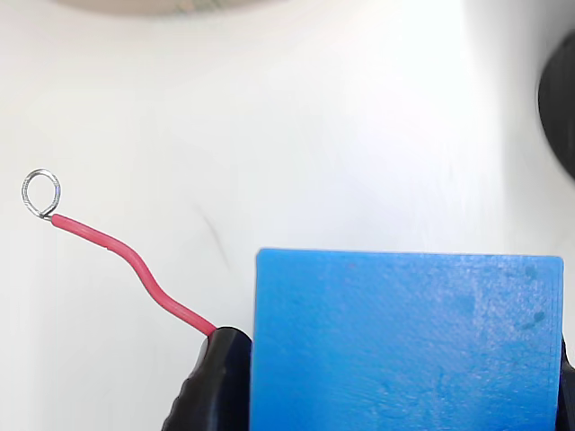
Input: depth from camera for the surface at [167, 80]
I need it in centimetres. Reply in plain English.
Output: From the lens, the surface at [167, 80] is about 18.1 centimetres away.
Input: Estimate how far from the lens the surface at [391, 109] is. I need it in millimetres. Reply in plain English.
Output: The surface at [391, 109] appears at a camera distance of 179 millimetres.
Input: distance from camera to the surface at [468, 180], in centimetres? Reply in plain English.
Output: The range from the camera to the surface at [468, 180] is 17.5 centimetres.
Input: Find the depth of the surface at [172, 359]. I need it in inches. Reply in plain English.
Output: The range from the camera to the surface at [172, 359] is 6.5 inches.
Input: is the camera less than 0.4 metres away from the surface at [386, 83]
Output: yes
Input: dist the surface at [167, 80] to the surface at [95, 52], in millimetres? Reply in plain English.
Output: Taking depth into account, the surface at [167, 80] and the surface at [95, 52] are 29 millimetres apart.
